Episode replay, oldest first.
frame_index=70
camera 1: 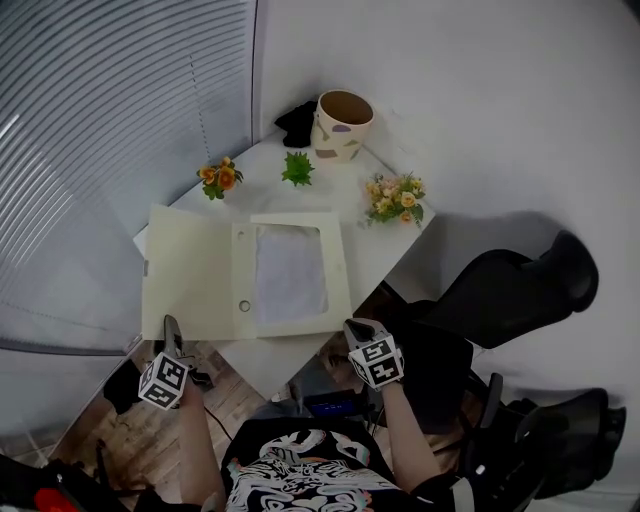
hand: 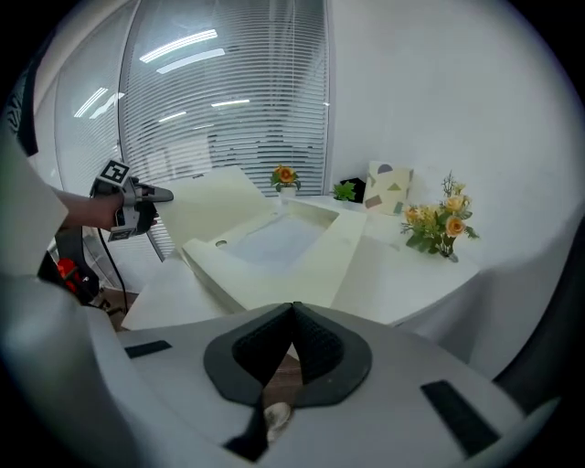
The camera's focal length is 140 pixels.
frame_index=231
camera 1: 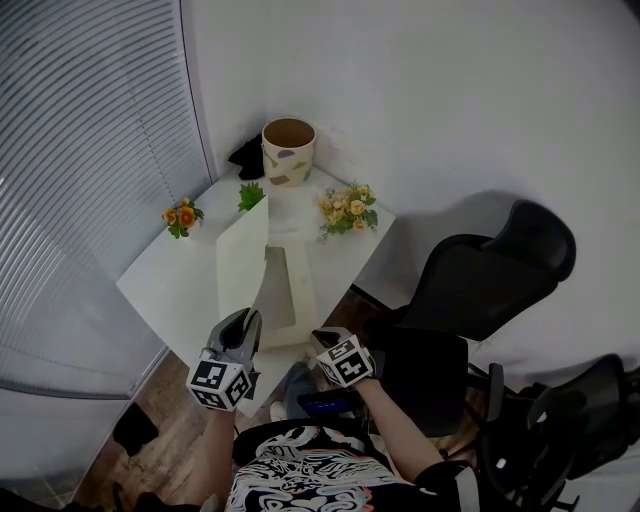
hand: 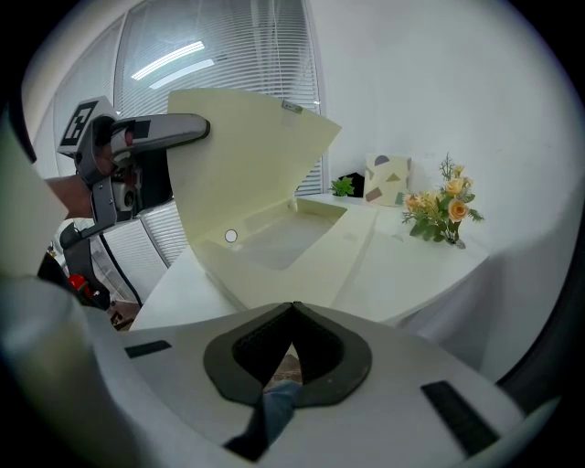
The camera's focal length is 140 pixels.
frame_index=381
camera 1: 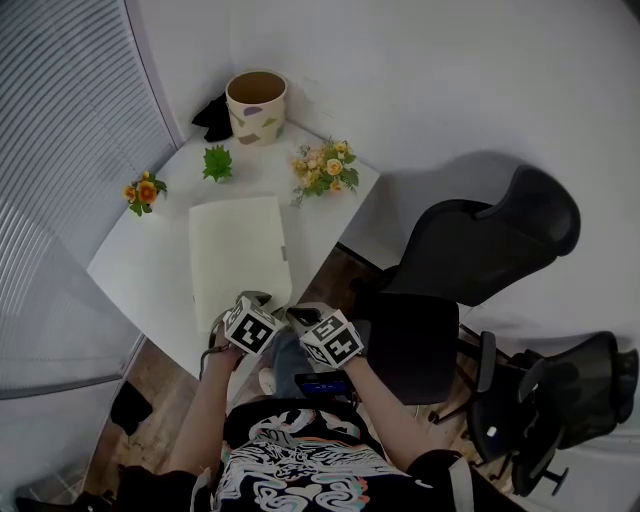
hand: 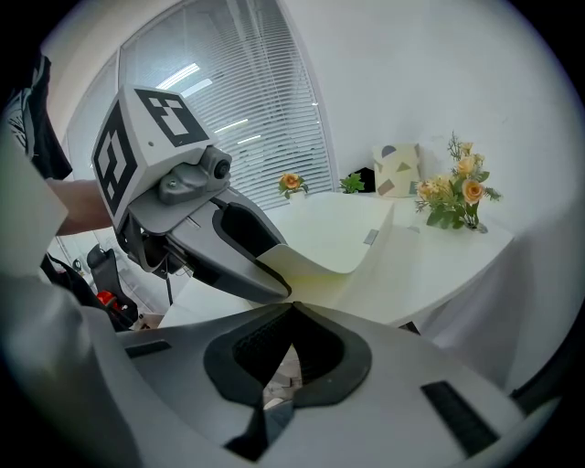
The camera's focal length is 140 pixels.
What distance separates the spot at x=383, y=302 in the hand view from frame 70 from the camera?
approx. 0.170 m

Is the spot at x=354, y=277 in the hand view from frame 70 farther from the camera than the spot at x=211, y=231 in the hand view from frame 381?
yes

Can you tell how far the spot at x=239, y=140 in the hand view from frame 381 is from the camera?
approx. 0.541 m

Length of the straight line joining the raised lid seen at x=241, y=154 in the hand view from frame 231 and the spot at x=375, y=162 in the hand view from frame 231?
approx. 0.457 m

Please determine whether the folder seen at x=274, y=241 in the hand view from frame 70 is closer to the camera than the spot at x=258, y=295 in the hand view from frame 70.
no

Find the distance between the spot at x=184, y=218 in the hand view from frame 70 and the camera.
approx. 0.285 m

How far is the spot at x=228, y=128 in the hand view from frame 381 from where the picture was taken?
approx. 0.508 m

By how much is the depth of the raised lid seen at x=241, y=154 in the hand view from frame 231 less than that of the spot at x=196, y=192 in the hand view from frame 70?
0.158 m

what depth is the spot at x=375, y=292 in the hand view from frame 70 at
approx. 0.185 m

